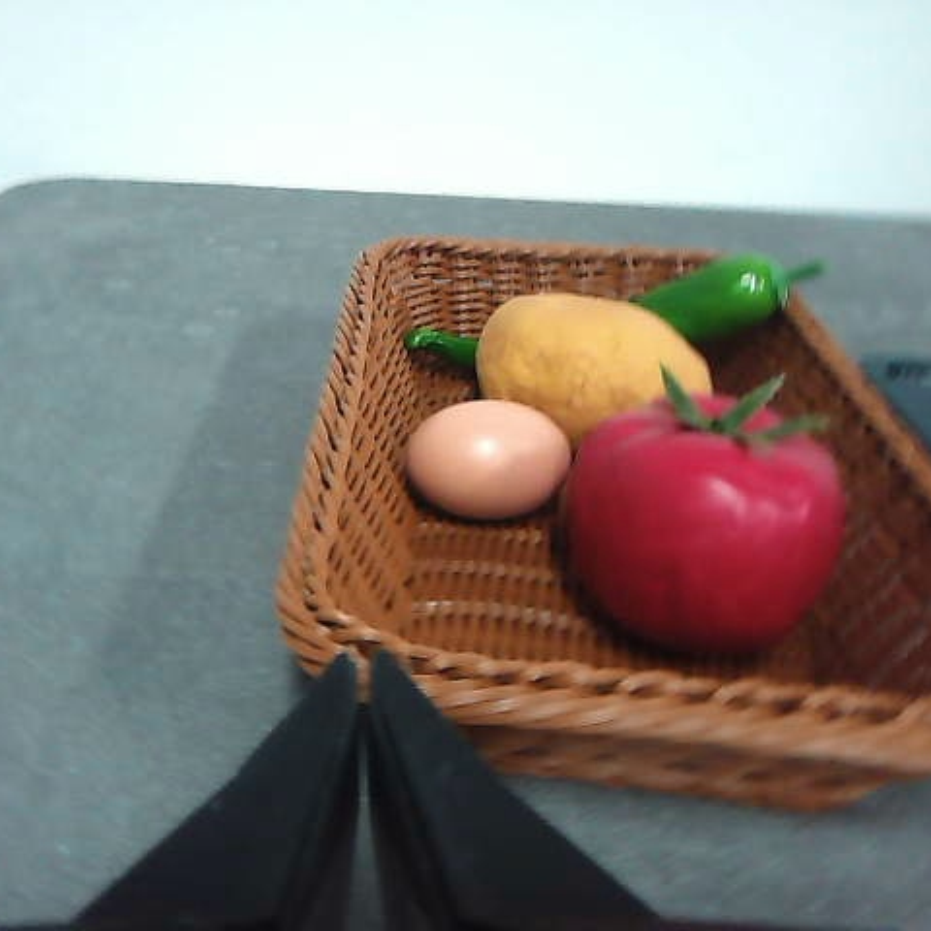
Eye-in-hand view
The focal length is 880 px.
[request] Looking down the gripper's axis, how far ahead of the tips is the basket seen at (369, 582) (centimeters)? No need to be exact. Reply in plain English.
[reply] Depth-wise, along the approach, the basket seen at (369, 582) lies in front of the fingers by 13 centimeters.
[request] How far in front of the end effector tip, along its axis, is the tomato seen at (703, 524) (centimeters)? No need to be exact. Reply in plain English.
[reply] To be level with the tomato seen at (703, 524), the gripper must still advance 11 centimeters.
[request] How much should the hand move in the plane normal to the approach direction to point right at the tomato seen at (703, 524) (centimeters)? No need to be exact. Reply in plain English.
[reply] The in-plane displacement from the gripper axis to the tomato seen at (703, 524) amounts to 9 centimeters right and 3 centimeters down.
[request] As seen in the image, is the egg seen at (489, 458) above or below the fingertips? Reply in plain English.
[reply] In the image, the egg seen at (489, 458) is above the fingertips.
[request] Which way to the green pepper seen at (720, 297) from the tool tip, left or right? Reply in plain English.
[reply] Horizontally, the green pepper seen at (720, 297) is offset from the gripper to the right.
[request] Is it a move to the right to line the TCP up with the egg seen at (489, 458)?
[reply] Yes.
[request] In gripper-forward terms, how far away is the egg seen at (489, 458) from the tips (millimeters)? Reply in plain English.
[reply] The along-axis distance from the fingertips to the egg seen at (489, 458) works out to 182 millimeters.
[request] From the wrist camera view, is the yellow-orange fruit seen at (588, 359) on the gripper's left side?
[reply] No.
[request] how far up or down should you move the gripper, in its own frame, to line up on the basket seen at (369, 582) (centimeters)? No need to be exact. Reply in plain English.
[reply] The gripper's vertical error to the basket seen at (369, 582), expressed in its own frame, is 5 centimeters down.
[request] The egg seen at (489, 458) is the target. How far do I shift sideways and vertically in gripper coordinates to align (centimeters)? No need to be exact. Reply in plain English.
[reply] To line the gripper up with the egg seen at (489, 458) in its own frame, it should move 4 centimeters right and 3 centimeters down.
